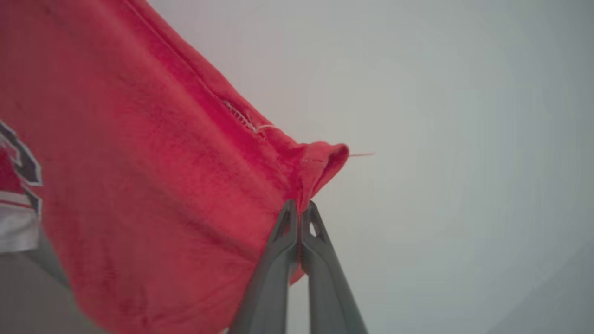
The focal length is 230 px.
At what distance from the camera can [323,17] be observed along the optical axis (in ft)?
1.052

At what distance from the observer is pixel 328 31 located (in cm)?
32.3

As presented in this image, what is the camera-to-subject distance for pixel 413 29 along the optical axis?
0.312 m
